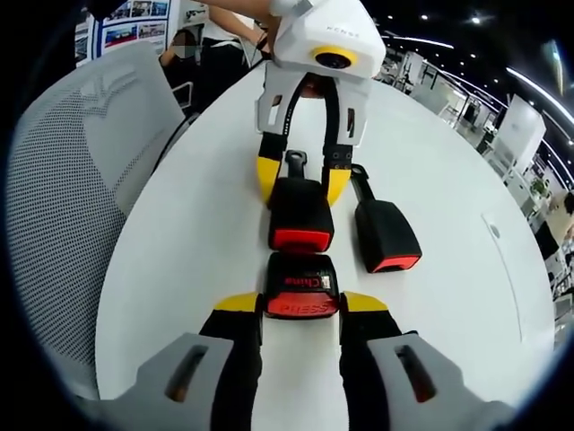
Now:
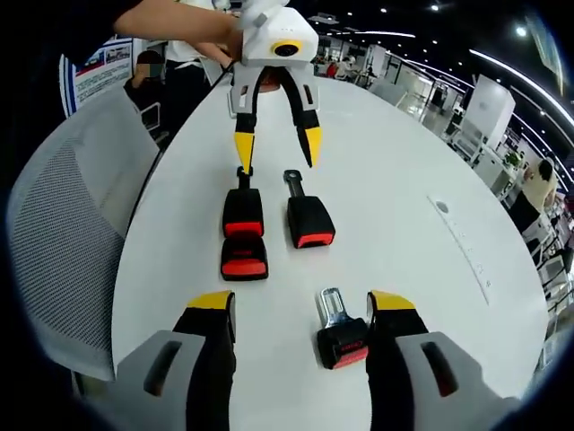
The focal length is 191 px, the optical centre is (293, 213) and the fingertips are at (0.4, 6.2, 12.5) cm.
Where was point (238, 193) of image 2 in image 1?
[289, 184]
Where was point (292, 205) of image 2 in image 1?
[366, 211]
